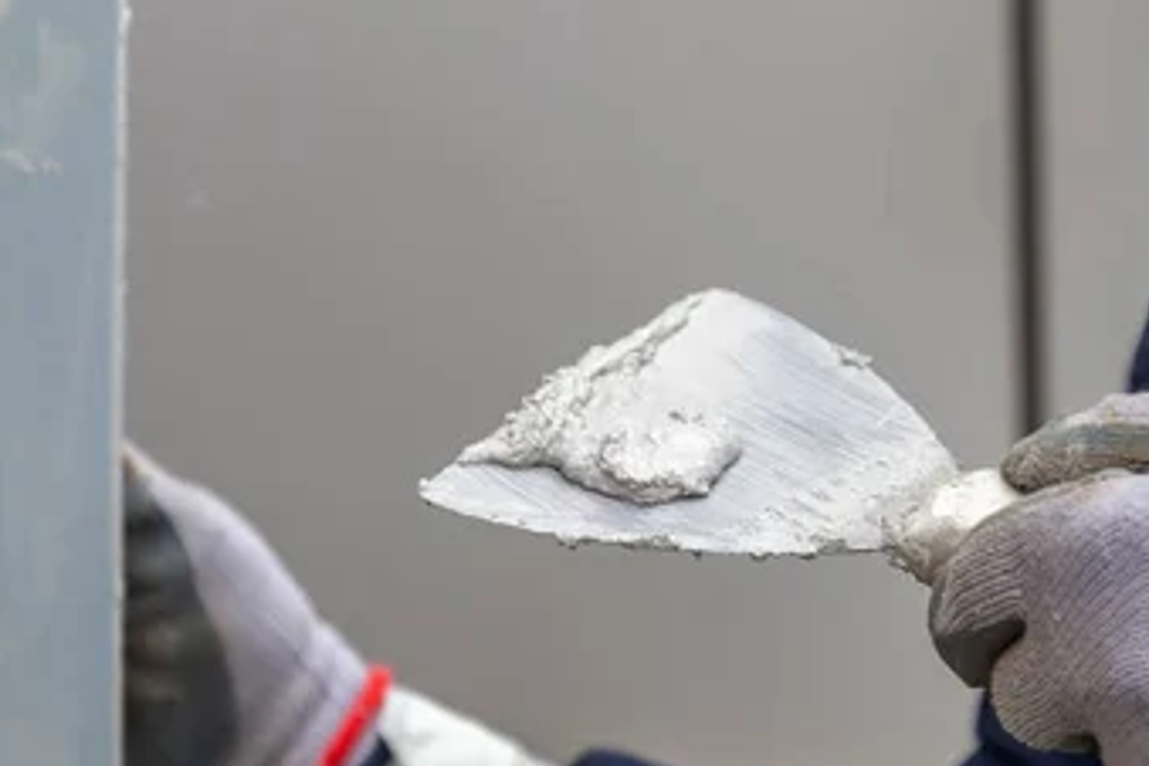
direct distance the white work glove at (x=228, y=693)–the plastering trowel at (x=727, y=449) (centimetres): 26
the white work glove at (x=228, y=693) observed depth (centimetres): 107
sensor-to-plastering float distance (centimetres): 95
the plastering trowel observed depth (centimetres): 89
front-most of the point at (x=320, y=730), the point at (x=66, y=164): point at (x=66, y=164)
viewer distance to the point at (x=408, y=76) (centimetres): 117
